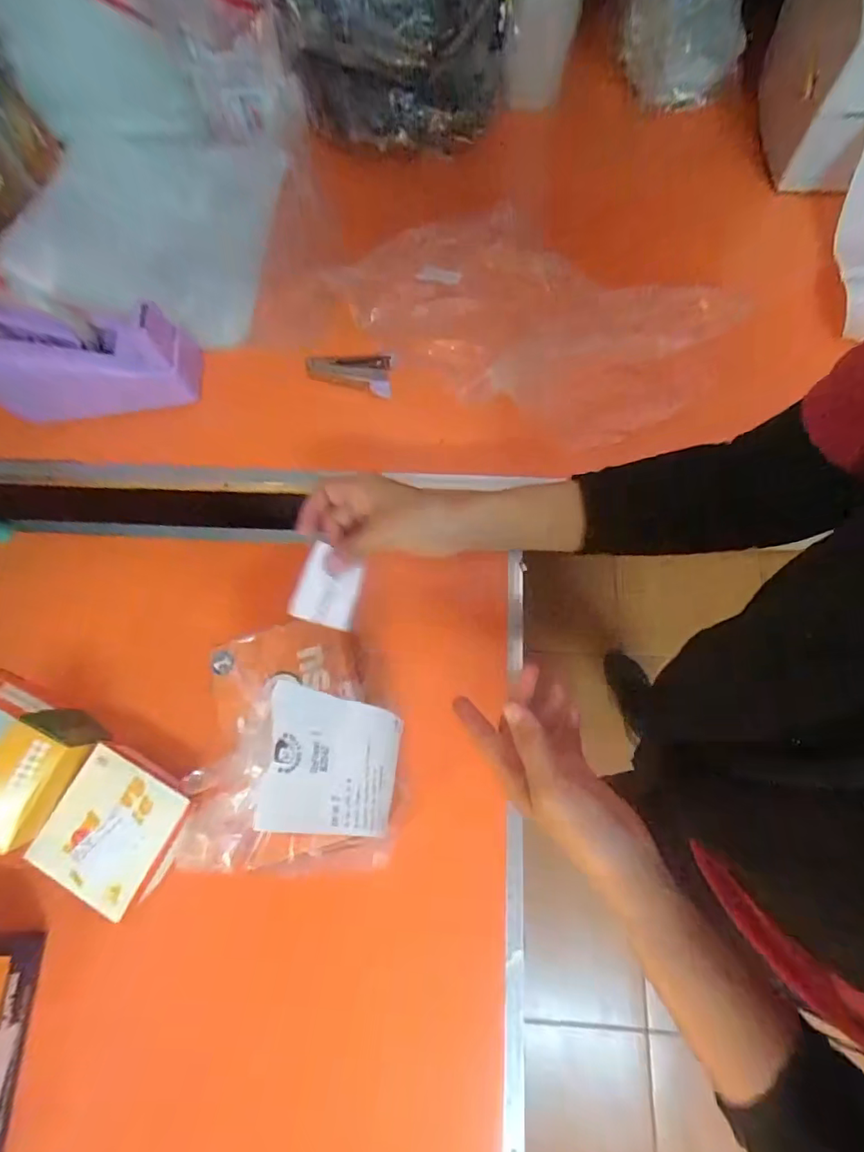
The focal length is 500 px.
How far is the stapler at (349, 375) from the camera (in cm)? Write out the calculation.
Edges: (306, 370), (391, 370)
Real size ≈ 8.9 cm
Size in pixels = 391 − 306 = 85 px
Depth = focal length × real size ÷ size in pixels = 500 × 8.9 ÷ 85 = 52.4 cm
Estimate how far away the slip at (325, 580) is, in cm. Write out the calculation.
Edges: (329, 545), (301, 620)
Real size ≈ 5.7 cm
Size in pixels = √((329 − 301)² + (620 − 545)²) = 80 px
Depth = focal length × real size ÷ size in pixels = 500 × 5.7 ÷ 80 = 35.6 cm
